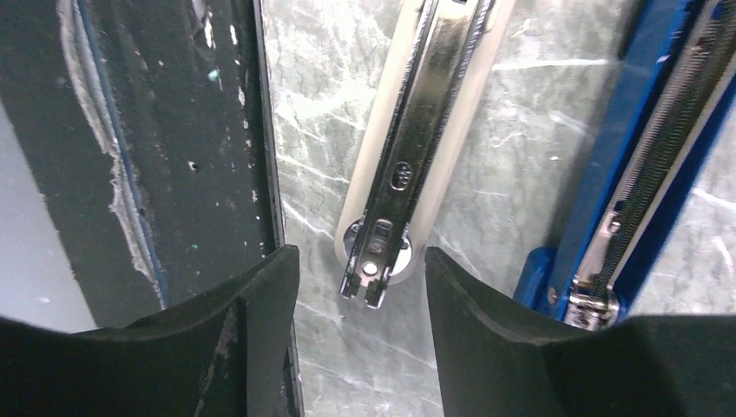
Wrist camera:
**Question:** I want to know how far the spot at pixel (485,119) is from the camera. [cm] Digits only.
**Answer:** 13.4

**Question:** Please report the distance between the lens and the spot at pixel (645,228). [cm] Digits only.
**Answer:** 11.6

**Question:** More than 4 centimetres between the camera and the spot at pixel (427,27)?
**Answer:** yes

